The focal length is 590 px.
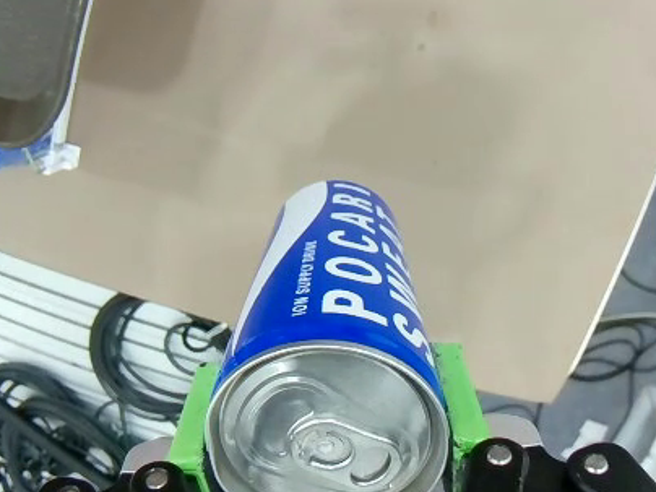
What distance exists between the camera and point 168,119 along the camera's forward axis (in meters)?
0.444

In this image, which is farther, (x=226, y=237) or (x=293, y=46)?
(x=226, y=237)

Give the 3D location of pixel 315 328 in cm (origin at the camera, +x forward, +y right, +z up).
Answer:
(11.3, -0.2, -1.6)

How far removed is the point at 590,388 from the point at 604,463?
1675mm

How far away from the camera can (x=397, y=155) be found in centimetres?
44.8

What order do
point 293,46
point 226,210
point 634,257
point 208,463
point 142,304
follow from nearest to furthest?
point 208,463 → point 293,46 → point 226,210 → point 142,304 → point 634,257

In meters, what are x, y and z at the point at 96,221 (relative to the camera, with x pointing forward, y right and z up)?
(0.474, -0.196, 0.019)

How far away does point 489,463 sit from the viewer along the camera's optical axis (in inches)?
3.78

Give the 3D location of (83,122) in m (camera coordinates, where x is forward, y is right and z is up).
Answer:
(0.446, -0.200, 0.098)

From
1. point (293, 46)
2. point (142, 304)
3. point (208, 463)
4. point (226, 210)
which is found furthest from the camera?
point (142, 304)

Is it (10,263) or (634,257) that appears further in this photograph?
(634,257)

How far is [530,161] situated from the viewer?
0.446 meters

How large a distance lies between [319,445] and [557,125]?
395mm

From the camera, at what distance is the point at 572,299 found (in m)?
0.484

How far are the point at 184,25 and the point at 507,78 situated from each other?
9.89 inches

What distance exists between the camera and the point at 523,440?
0.106 metres

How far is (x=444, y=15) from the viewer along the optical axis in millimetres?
412

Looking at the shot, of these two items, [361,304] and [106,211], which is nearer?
[361,304]

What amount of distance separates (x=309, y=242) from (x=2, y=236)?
1.420 ft

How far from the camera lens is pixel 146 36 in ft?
1.389

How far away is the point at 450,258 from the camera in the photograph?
1.556 feet

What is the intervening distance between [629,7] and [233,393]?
445 mm

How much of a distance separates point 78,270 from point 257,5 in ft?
0.885
